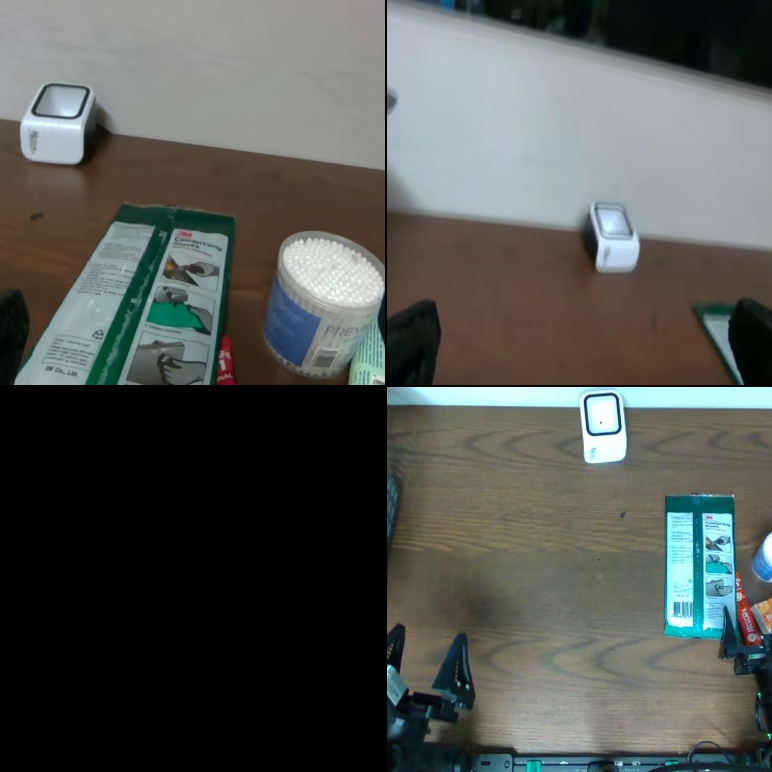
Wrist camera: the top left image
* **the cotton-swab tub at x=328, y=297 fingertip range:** 6.5 in.
